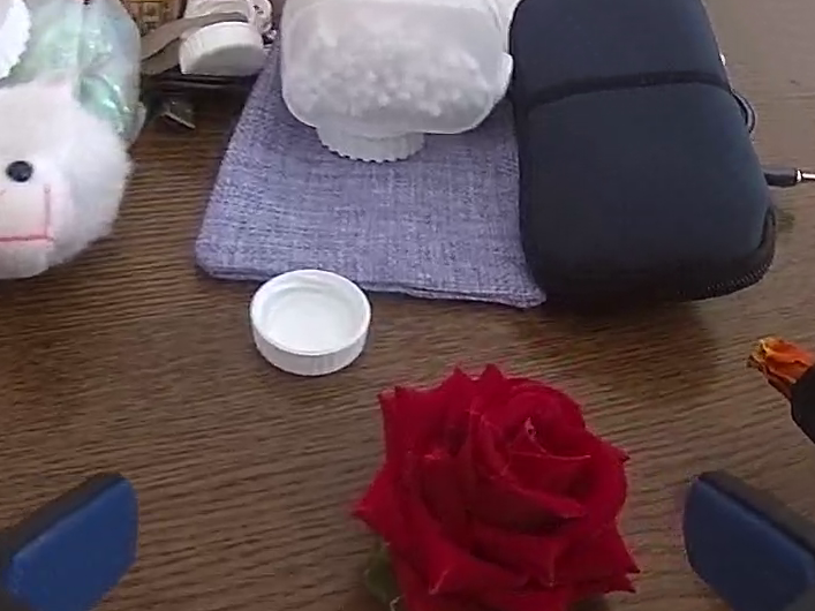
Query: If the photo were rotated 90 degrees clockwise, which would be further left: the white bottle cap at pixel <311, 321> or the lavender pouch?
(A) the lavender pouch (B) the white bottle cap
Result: B
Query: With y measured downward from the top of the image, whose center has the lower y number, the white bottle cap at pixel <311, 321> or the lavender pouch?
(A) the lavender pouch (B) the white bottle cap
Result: A
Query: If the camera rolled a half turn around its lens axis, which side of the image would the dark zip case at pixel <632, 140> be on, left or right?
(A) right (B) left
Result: B
